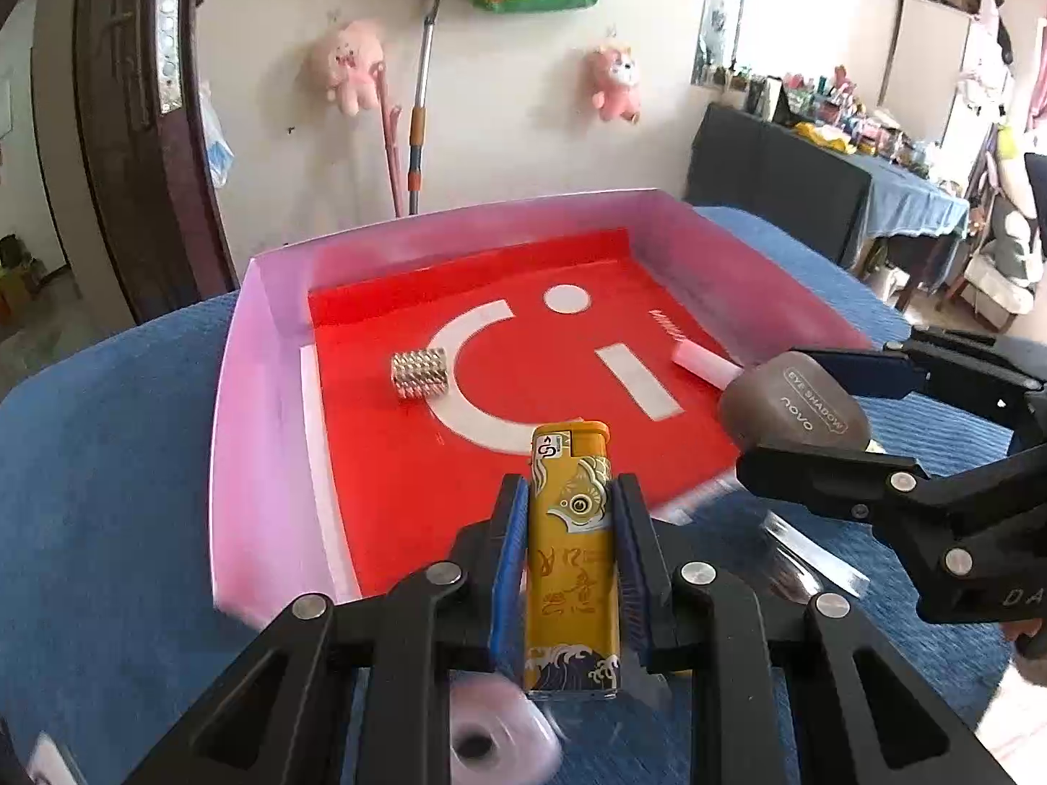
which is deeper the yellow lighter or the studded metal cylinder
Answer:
the studded metal cylinder
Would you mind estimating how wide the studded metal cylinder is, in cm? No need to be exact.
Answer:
3 centimeters
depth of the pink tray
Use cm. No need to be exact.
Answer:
21 centimeters
